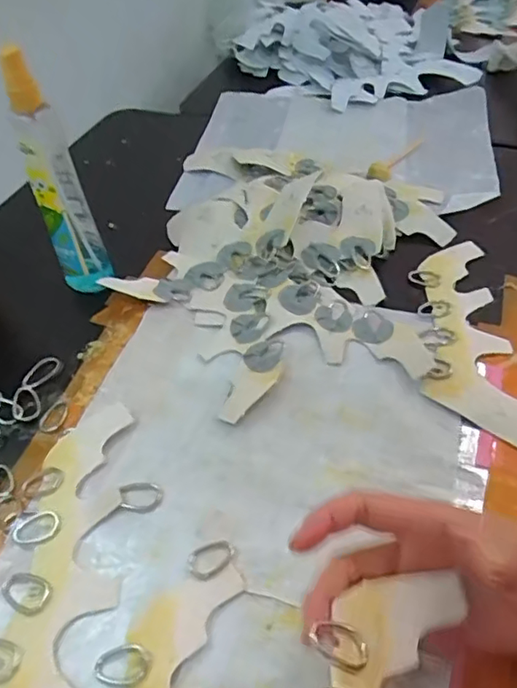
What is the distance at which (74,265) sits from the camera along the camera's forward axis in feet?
1.708

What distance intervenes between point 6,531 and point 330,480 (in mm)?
213

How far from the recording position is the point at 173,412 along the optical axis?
431mm

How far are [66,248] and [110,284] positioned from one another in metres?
0.049

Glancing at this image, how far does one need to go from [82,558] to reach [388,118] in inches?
24.65

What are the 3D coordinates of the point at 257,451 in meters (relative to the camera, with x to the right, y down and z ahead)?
(-0.001, 0.075, 0.407)

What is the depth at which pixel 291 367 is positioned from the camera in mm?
449

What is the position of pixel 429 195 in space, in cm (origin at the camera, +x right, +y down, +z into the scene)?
(18.4, -16.0, 60.3)

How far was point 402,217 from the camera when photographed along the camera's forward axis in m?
0.560

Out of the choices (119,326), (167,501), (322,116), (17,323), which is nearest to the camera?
(167,501)

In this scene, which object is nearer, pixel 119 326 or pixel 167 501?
pixel 167 501

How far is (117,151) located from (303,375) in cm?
44.8

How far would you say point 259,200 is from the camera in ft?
1.884

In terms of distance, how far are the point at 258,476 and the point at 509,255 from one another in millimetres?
324

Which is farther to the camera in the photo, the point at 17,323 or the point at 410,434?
the point at 17,323

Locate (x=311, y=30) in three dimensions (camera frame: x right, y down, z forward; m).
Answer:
(0.079, -0.469, 0.826)

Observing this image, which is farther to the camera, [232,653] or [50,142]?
[50,142]

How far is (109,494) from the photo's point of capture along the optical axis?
39.0 centimetres

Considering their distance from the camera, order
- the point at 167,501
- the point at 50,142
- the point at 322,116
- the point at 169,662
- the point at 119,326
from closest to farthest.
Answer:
the point at 169,662, the point at 167,501, the point at 50,142, the point at 119,326, the point at 322,116

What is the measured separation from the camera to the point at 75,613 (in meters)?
0.343

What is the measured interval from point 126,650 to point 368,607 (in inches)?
5.54

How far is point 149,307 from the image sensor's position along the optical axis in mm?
513

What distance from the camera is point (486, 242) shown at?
54.3cm
